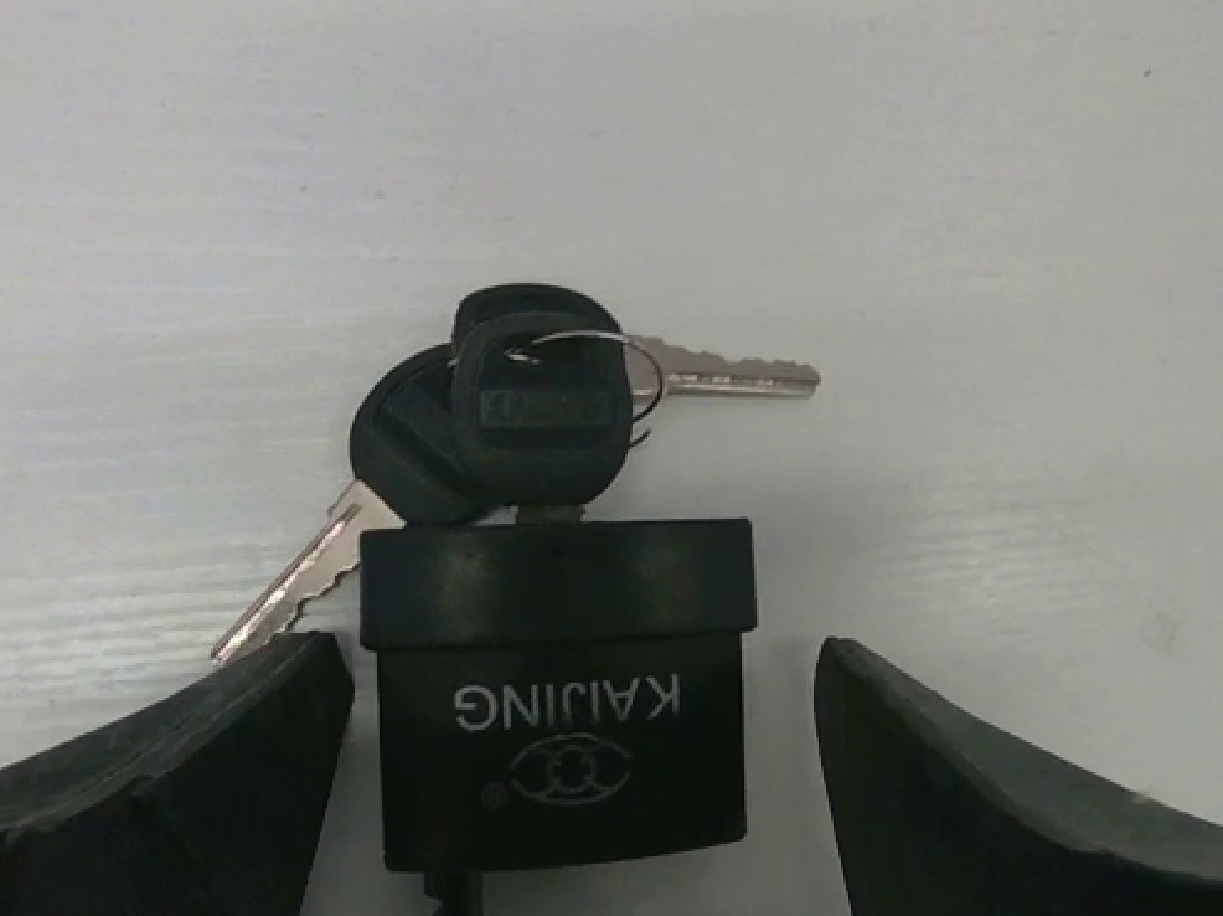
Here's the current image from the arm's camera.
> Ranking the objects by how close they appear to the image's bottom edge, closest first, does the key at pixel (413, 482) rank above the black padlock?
No.
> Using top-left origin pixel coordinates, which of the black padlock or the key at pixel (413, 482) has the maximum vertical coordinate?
The black padlock.
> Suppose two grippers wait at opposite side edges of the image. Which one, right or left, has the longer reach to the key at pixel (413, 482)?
Right.
